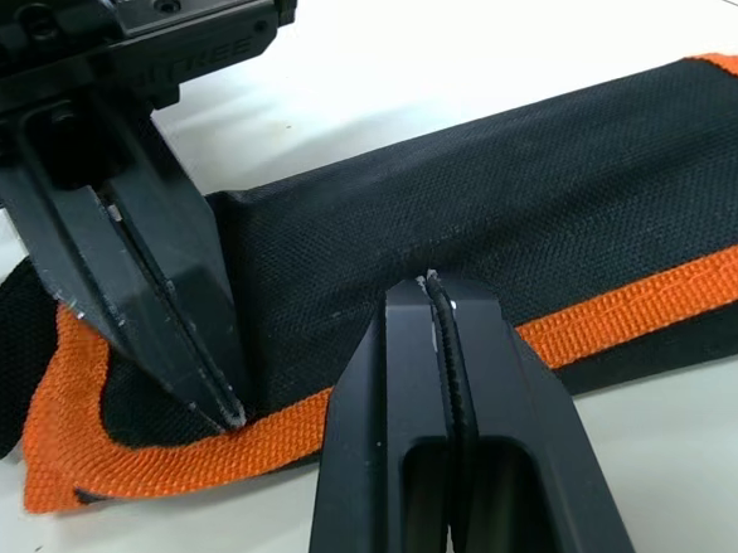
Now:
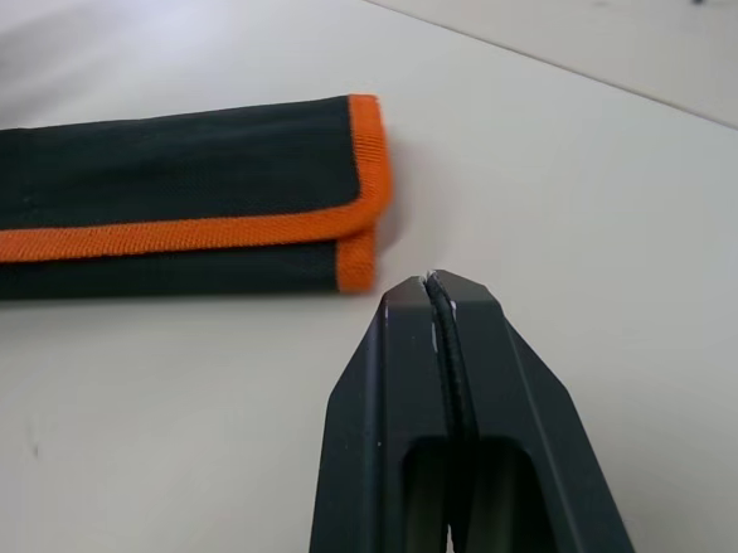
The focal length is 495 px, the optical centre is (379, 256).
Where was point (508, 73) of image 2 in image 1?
out of view
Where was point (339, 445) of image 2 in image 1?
on the gripper
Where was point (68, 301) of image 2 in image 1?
hidden
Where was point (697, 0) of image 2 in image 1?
out of view
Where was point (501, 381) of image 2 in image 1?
on the gripper
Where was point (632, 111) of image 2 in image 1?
out of view
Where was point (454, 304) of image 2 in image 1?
on the gripper
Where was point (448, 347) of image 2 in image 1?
on the gripper
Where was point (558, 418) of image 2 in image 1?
on the gripper
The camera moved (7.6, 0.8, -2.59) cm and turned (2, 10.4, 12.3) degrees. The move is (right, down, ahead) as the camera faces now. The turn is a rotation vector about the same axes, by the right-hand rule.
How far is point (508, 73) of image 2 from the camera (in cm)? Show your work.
Same point in image 1: out of view, so can't triangulate
Depth by eye ≈ 20.5 cm
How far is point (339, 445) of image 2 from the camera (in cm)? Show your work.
Same point in image 1: it moves with the camera, so can't triangulate
Depth by eye ≈ 5.9 cm
